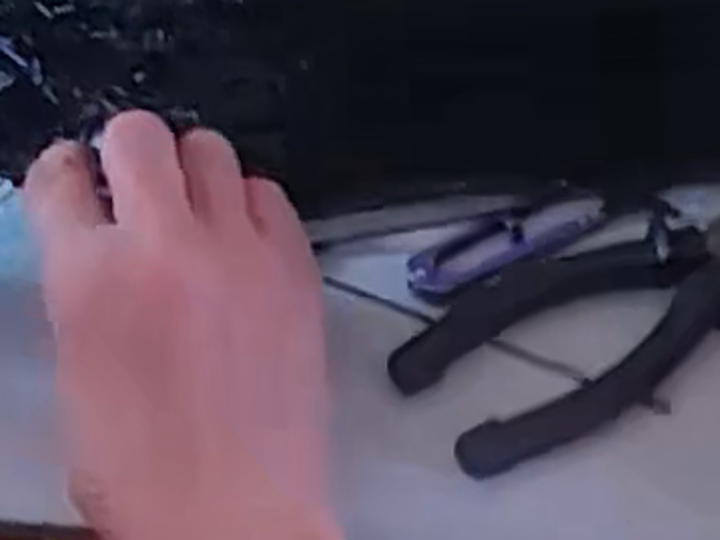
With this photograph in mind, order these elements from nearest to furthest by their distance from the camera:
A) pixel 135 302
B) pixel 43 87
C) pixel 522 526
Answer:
pixel 135 302 → pixel 522 526 → pixel 43 87

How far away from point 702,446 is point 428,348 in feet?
0.27

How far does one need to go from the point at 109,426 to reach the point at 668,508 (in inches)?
6.07

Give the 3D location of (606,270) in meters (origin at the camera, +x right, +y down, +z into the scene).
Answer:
(0.076, 0.000, 0.409)

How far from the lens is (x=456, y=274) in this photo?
0.41 meters

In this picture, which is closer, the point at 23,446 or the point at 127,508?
the point at 127,508

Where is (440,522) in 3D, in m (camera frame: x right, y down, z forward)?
(0.022, 0.069, 0.364)

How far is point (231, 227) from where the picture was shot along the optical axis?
0.35 meters

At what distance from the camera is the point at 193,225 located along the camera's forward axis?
1.118ft

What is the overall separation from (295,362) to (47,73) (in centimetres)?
18.9

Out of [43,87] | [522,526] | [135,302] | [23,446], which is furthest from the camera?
[43,87]

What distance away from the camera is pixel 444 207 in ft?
1.41

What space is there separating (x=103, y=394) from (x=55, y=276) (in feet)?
0.12

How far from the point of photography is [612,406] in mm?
381

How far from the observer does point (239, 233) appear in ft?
1.14

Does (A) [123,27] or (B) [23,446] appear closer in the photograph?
(B) [23,446]

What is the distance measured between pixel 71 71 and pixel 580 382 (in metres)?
0.21

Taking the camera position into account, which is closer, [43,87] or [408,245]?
[408,245]

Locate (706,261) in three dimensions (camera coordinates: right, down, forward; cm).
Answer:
(10.4, -0.2, 39.8)

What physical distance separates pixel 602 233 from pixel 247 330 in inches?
5.86

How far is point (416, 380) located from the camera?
38.9cm

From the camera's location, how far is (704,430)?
380 millimetres

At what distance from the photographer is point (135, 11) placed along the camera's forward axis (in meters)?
0.47
